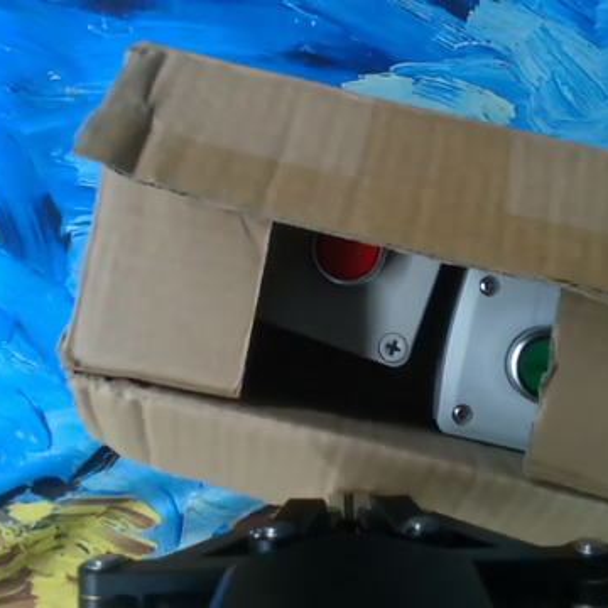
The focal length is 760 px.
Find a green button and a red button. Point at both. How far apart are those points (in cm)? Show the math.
Green button: at (532, 358), depth ≈ 29.2 cm
Red button: at (345, 255), depth ≈ 29.0 cm
Difference across the image ≈ 8.2 cm
Depth difference = 29.2 - 29.0 = 0.2 cm
Distance = sqrt(difference across the image^2 + depth difference^2) = sqrt(8.2^2 + 0.2^2) = 8.2 cm
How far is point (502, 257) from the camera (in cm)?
21.8
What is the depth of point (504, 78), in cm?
38.6
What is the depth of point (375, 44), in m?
0.387
